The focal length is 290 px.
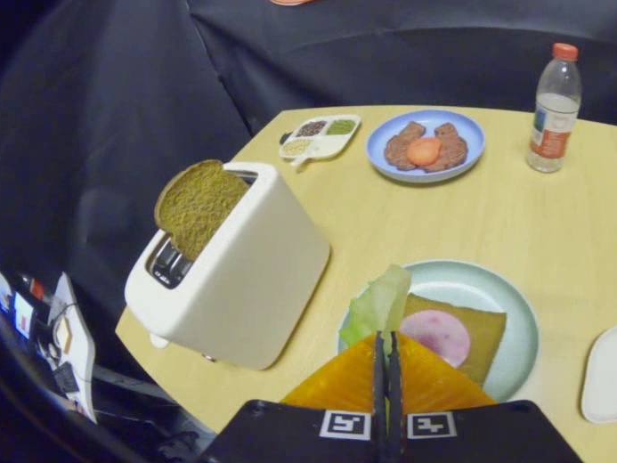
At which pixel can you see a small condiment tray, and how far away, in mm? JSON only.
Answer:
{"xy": [320, 137], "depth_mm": 563}

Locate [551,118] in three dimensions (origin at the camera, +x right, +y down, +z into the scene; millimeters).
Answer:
(306, -172, 244)

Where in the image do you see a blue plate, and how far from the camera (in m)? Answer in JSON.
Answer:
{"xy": [377, 153], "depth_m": 0.467}

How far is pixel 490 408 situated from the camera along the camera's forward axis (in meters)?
0.056

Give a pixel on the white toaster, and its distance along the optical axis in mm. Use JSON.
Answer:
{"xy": [243, 278], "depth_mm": 262}

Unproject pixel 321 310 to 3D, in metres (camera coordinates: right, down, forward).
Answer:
(0.012, 0.110, 0.341)

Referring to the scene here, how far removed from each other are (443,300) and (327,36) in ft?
2.459

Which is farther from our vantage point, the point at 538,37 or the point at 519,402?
the point at 538,37

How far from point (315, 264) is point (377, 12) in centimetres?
66.3

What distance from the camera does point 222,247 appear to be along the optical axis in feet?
0.783

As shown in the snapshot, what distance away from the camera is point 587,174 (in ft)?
0.910

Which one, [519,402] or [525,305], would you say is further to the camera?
[525,305]

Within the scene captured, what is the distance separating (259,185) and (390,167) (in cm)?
25.6

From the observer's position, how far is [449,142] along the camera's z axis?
41.5 cm

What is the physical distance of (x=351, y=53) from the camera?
0.607 meters

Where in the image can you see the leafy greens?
(378, 303)

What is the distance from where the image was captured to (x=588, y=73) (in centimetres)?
29.7

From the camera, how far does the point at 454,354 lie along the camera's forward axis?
22.0cm

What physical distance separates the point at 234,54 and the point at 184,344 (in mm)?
907

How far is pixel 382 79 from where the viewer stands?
636mm

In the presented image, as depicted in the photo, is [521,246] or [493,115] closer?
[521,246]

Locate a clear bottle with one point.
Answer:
(555, 110)

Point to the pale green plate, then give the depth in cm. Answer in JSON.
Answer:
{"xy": [519, 313], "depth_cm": 22.0}
